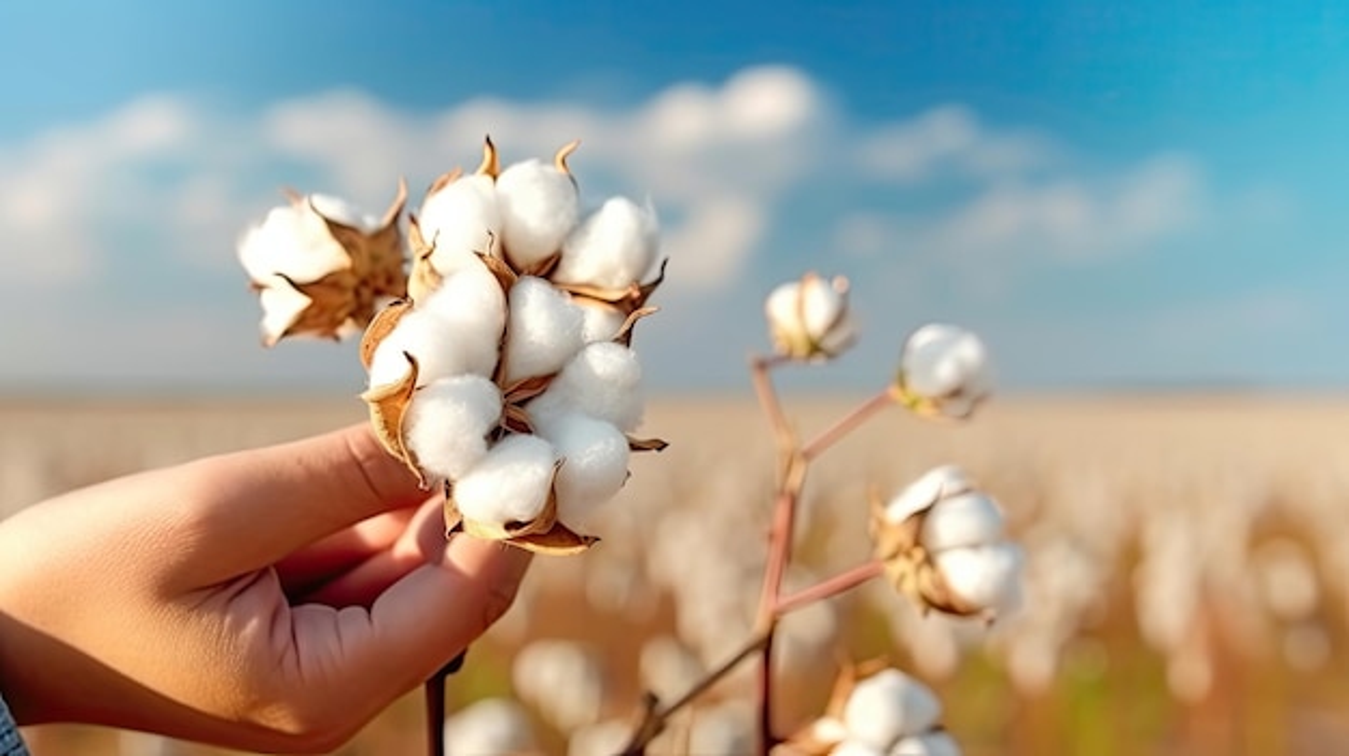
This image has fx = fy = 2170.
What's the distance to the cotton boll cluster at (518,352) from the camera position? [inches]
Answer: 22.2 inches.
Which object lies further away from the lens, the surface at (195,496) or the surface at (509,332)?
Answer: The surface at (195,496).
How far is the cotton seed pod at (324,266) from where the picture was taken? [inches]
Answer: 28.3 inches.
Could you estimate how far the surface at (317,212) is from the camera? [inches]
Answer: 28.2 inches.
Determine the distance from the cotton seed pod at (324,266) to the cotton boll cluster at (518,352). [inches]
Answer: 6.9 inches.
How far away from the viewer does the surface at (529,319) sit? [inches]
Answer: 22.2 inches.
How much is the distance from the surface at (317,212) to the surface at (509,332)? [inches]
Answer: 6.9 inches.
